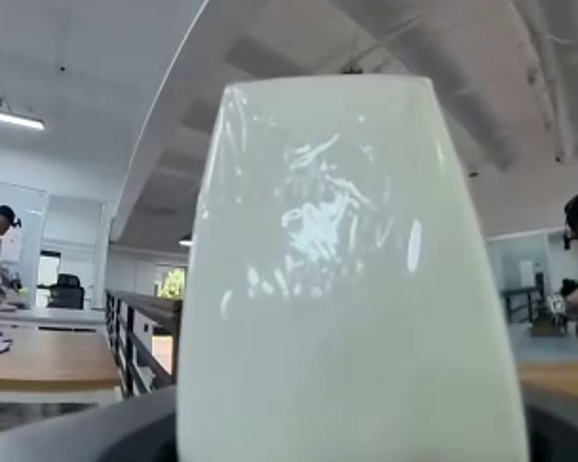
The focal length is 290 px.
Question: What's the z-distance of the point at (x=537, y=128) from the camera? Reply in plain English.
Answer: The camera is 3.38 metres from the point at (x=537, y=128).

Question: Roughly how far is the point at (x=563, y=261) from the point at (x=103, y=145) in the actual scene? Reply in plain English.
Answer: The distance is about 8.67 metres.

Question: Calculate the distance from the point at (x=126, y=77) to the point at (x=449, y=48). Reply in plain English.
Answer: roughly 3.88 metres

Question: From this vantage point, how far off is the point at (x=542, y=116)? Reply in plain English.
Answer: Somewhere near 2.88 metres.

